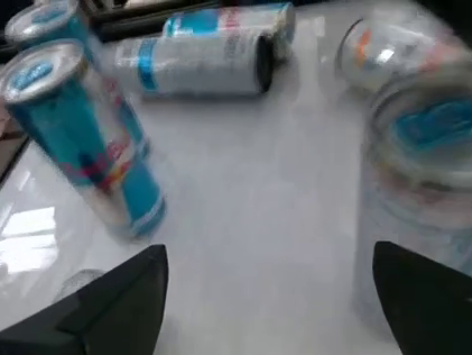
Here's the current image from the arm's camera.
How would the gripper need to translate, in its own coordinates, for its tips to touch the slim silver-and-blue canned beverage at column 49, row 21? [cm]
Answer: 13.5 left, 8.2 up, 17.0 forward
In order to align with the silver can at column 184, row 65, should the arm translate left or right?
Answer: left
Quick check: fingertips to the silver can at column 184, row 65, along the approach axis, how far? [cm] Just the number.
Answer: 26.6
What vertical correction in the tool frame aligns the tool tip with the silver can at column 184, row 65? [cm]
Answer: 5.3 up
